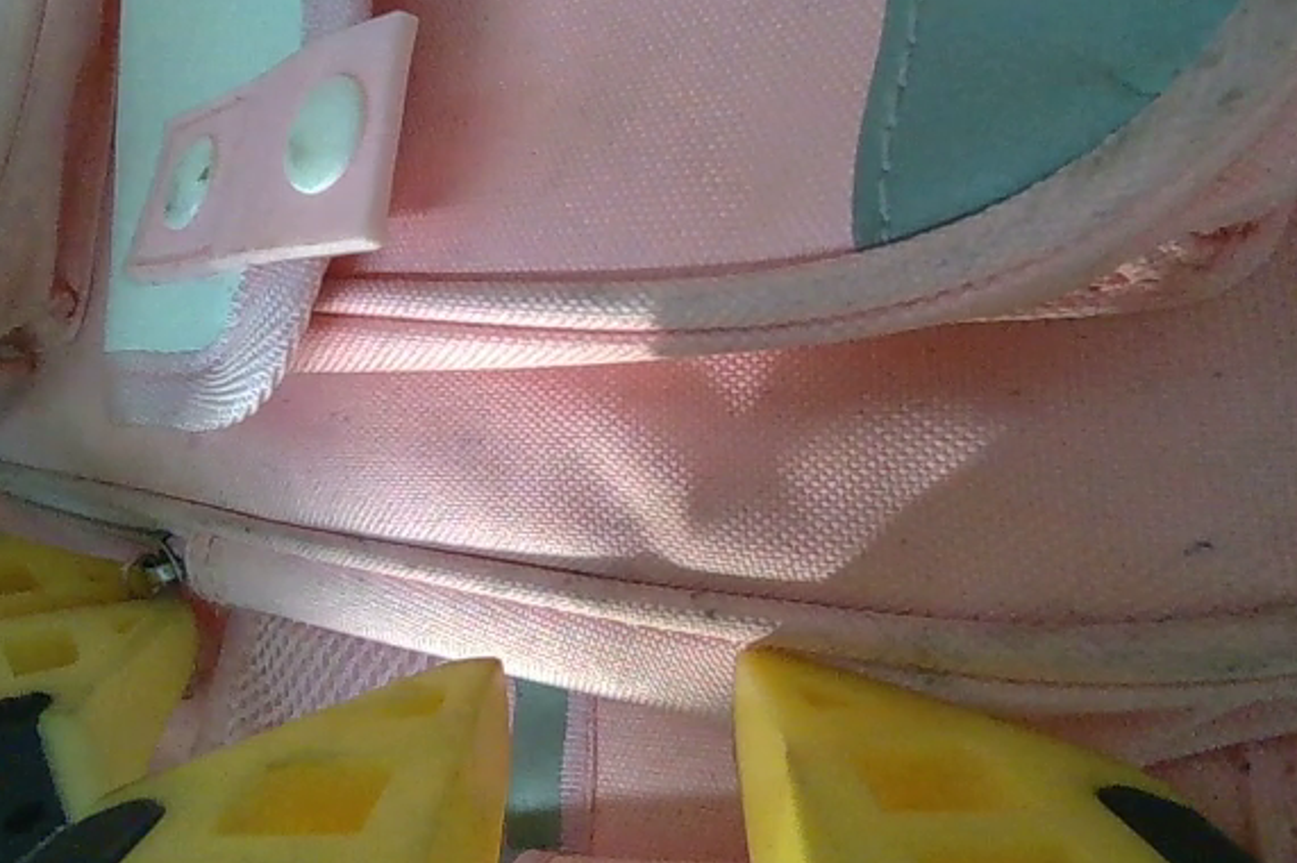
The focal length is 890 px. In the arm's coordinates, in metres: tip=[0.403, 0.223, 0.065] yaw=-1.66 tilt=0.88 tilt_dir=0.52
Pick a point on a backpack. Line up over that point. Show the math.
Backpack: at (678, 455)
Where the gripper would land: (643, 697)
Error right in the image ≈ 0.010 m
Error up in the image ≈ 0.024 m
Image right, in the arm's axes = (cos(yaw), sin(yaw)) = (cos(-1.66), sin(-1.66)) = (-0.089, -0.996)
Image up, in the arm's axes = (-sin(yaw), cos(yaw)) = (0.996, -0.089)
Move = error right × image right + error up × image up = 0.010 × (-0.089, -0.996) + 0.024 × (0.996, -0.089) = (0.023, -0.012) m
Goal = tip + move = (0.403, 0.223) + (0.023, -0.012) = (0.426, 0.211) m
Length of the move = √(0.023² + (-0.012)²) = 0.026 m
Already lined up (within 0.02 m)? 0.026 ≥ 0.02, so no
